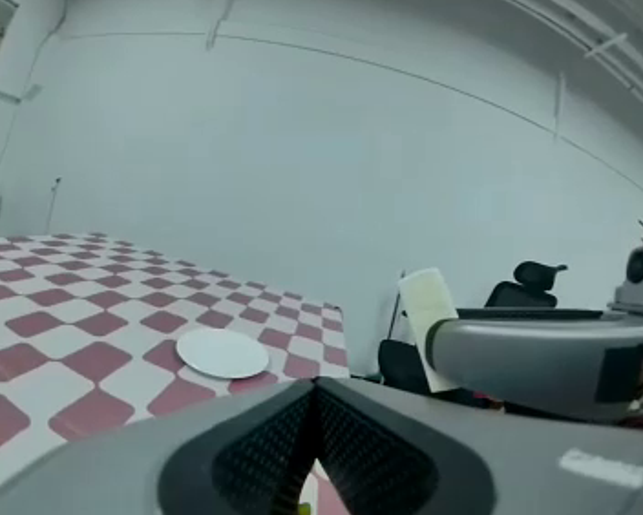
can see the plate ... True
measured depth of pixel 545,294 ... 3.7ft
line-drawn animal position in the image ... Line-drawn animal not found
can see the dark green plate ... False
